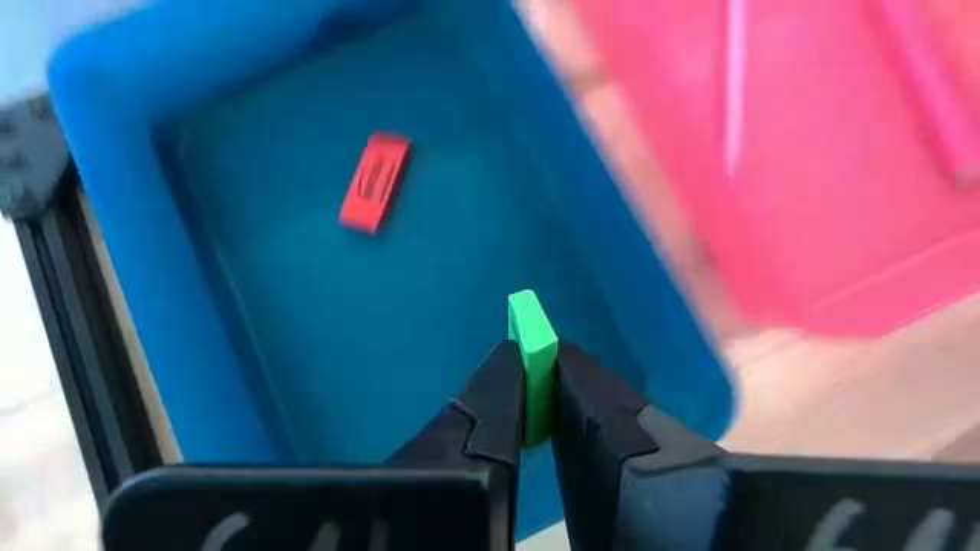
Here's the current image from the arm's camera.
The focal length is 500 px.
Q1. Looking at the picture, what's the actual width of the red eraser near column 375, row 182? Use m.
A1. Just about 0.02 metres.

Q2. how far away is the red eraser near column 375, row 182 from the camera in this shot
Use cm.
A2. Estimated at 24 centimetres.

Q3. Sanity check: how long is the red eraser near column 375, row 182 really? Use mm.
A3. Estimated 51 millimetres.

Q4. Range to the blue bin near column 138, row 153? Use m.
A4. Estimated at 0.23 metres.

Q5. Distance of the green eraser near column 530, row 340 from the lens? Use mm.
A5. 94 millimetres.

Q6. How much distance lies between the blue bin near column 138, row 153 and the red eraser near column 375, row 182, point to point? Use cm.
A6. Roughly 11 centimetres in a straight line.

